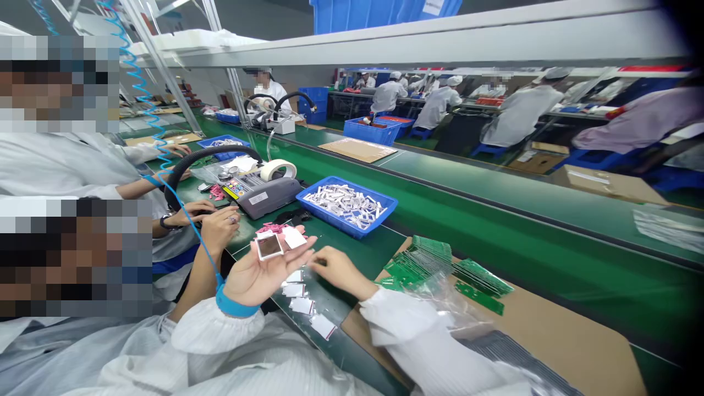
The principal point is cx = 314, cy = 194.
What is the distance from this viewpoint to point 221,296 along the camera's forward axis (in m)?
0.22

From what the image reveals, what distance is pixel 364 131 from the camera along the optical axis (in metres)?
1.97

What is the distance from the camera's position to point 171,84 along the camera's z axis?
894mm

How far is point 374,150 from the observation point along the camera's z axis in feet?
3.13

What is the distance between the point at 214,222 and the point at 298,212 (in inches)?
9.21

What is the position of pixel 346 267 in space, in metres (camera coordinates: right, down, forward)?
(0.057, 0.170, 0.302)

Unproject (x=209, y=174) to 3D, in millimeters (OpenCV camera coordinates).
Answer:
(-433, -114, 709)

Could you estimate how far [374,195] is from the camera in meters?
0.53

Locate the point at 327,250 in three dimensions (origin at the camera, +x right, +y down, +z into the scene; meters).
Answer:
(0.028, 0.153, 0.358)

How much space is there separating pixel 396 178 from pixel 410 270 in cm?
49.7

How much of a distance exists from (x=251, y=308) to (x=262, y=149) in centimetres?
160.0

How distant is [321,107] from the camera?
381.2cm

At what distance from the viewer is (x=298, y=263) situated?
0.23 metres

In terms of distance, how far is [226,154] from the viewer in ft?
2.69

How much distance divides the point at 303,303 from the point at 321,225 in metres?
0.24

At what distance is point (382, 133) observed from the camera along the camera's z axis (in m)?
1.85
